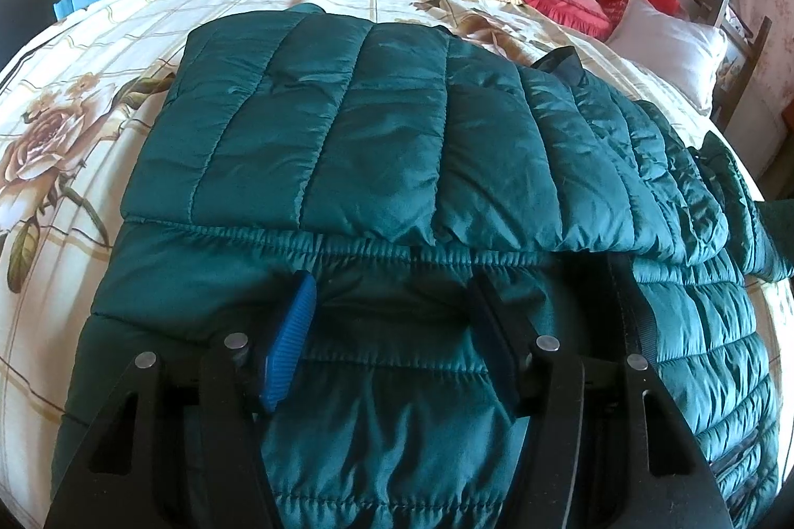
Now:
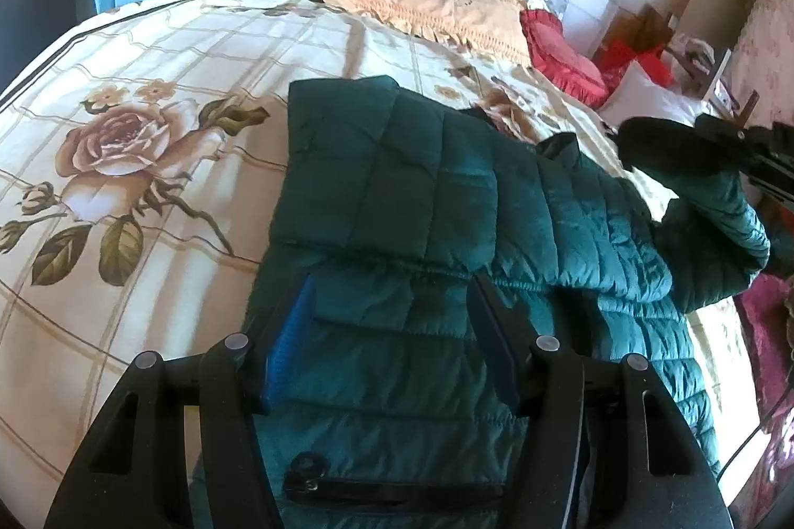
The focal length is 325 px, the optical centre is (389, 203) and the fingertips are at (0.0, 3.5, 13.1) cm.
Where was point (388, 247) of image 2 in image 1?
[247, 214]
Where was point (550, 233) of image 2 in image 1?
[542, 163]
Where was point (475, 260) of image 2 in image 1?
[397, 218]
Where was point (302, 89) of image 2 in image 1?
[195, 34]
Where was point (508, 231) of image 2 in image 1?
[463, 165]
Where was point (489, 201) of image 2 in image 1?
[427, 121]
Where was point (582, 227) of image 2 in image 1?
[598, 154]
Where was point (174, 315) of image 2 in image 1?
[51, 319]
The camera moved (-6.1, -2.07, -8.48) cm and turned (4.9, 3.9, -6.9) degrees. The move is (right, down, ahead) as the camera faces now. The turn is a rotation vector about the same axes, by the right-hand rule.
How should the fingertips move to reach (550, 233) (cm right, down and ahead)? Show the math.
Same point in image 1: (542, 163)
Lens distortion: too large to triangulate
Depth by eye ≈ 22.1 cm
Right of the camera ≈ 12.0 cm
Down from the camera ≈ 2.2 cm
Offset = (right, down, depth) - fingertips = (12.0, 2.2, 22.1) - (0.0, 3.5, 13.1) = (12.0, -1.3, 9.0) cm
If I closed now, would that point be between the fingertips? no
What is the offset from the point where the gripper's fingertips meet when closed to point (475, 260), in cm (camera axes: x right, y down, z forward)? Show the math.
Same point in image 1: (397, 218)
Lens distortion: small
Without the rotation = (397, 218) rotated by (-4.9, -3.9, 6.9) degrees = (371, 246)
Parallax in x = 371 - 475 = -104 px
Pixels from centre = 371 - 389 = -18 px
Depth = (focal length · move right - pixels from centre · move ahead) / parallax = (325 · (-6.1) - (-18) · (-8.48)) / (-104) = (-1982.5 - 152.64) / (-104) = -2135.14 / (-104) = 20.5 cm
Right of the camera ≈ 5.7 cm
Down from the camera ≈ 3.7 cm
Offset = (right, down, depth) - fingertips = (5.7, 3.7, 20.5) - (0.0, 3.5, 13.1) = (5.7, 0.2, 7.4) cm
If I closed now, would that point be between the fingertips? no
